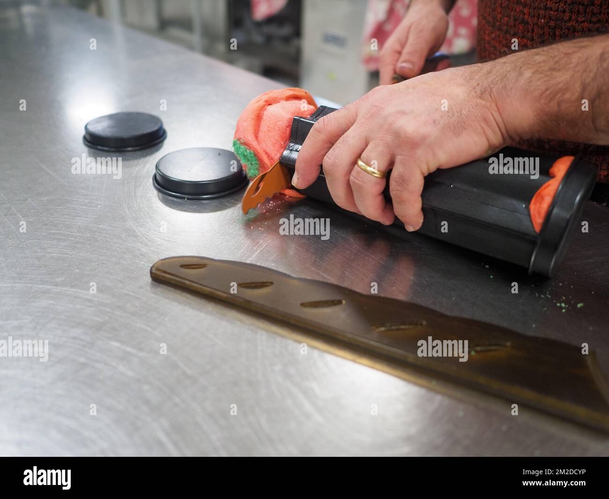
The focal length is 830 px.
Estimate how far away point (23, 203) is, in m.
0.65
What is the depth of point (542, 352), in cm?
52.4
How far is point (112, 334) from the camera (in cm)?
53.3
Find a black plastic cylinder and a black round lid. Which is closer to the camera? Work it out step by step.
Black plastic cylinder: at (485, 203), depth ~ 55.7 cm
Black round lid: at (198, 173), depth ~ 66.6 cm
Depths: 55.7 < 66.6
Answer: black plastic cylinder
